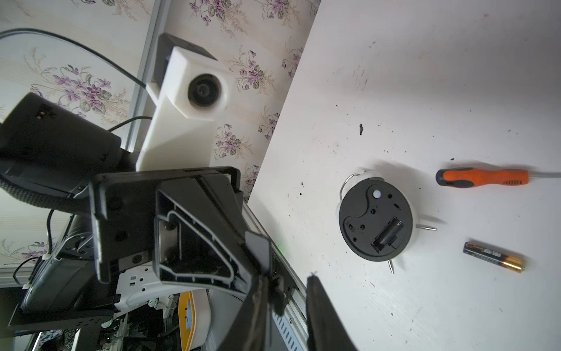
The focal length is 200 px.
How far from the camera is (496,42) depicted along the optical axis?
0.274 m

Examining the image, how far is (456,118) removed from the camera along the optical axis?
0.291 metres

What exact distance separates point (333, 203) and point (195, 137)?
1.166 ft

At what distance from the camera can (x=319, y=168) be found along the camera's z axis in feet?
1.591

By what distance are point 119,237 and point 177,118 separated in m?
0.078

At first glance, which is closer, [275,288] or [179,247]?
[275,288]

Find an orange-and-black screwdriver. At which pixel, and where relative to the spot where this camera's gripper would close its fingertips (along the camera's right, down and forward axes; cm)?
[482, 177], offset (24.9, -4.7, 14.9)

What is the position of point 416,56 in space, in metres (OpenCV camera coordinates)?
(0.244, -0.198, 0.356)

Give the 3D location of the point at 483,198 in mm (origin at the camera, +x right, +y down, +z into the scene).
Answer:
(260, 30, 253)

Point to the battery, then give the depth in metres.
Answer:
(494, 256), 0.231 metres

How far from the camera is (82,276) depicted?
11.45 inches

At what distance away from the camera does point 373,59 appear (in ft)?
1.401

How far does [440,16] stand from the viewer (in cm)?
33.8

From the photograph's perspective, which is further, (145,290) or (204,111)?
(145,290)

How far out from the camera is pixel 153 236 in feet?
0.430

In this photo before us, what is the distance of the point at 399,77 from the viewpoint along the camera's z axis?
1.221 ft

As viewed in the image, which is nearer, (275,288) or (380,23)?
(275,288)

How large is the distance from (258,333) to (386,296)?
1.089 feet

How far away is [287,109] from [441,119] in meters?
0.434
